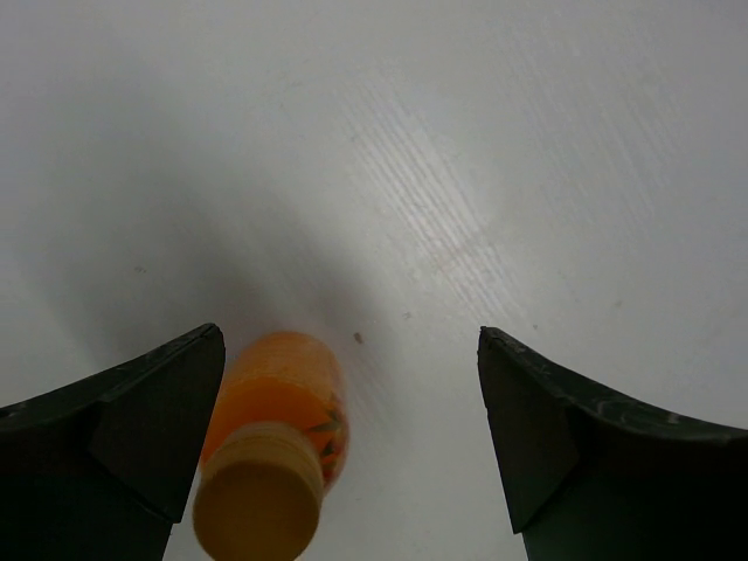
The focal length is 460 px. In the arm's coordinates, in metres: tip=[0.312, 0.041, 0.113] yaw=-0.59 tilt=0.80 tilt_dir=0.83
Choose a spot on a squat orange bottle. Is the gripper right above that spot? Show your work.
Squat orange bottle: at (276, 441)
Spot straight below the gripper: (328, 298)
Error right in the picture: about -0.023 m
Error up in the picture: about -0.034 m
Picture right, in the arm's axes = (cos(yaw), sin(yaw)) = (cos(-0.59), sin(-0.59)) = (0.831, -0.556)
Picture up, in the arm's axes = (-sin(yaw), cos(yaw)) = (0.556, 0.831)
Move = error right * picture right + error up * picture up = -0.023 * (0.831, -0.556) + (-0.034) * (0.556, 0.831) = (-0.038, -0.015) m
New position = tip + move = (0.312, 0.041) + (-0.038, -0.015) = (0.274, 0.026) m
Length of the move = sqrt((-0.038)^2 + (-0.015)^2) = 0.041 m
Lined up (within 0.02 m)? 0.041 >= 0.02, so no
